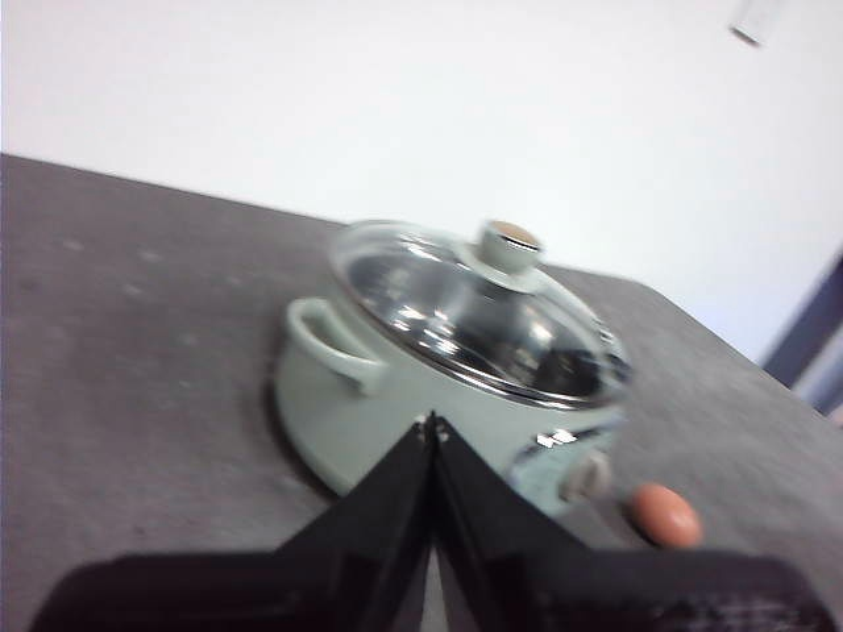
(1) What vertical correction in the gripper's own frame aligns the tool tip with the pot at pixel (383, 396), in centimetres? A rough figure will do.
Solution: Down 9 cm.
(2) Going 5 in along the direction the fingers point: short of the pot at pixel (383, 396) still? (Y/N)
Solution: Y.
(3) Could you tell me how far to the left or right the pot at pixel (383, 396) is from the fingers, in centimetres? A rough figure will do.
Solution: Left 3 cm.
